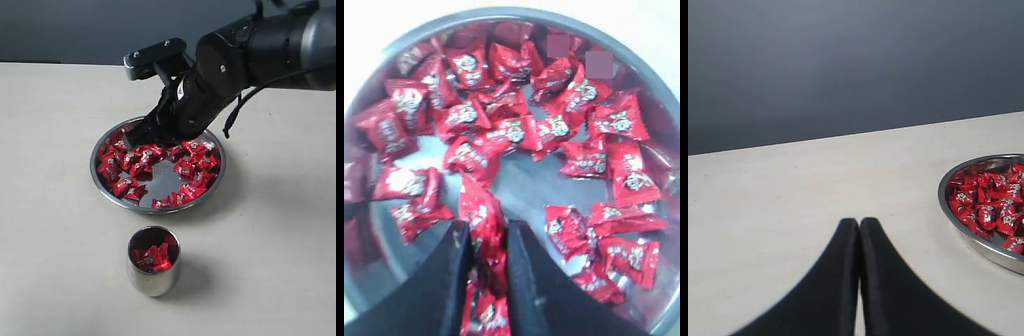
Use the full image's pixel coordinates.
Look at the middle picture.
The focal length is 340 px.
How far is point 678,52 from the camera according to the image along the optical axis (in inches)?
10.49

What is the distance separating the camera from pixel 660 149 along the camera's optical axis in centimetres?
23.8

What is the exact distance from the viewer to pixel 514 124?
230mm

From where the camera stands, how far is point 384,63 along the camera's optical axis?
0.700ft

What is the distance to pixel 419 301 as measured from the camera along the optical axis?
0.070 metres

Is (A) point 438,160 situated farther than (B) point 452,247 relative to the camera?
Yes

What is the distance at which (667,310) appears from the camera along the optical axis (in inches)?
8.15

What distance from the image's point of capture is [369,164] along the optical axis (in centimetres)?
23.1

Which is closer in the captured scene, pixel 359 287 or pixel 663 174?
pixel 359 287

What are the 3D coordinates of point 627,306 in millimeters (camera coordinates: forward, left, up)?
(222, -71, -85)

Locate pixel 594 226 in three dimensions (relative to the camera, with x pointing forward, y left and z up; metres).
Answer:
(0.227, -0.052, -0.037)

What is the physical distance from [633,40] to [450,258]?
0.238 meters

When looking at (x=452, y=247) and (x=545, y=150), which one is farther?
(x=545, y=150)

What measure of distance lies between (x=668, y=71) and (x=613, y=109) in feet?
0.219

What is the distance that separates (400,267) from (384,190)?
0.053 meters

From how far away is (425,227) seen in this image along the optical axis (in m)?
0.230

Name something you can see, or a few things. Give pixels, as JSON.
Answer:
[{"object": "red candy", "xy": [482, 211]}]

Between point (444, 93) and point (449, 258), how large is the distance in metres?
0.161
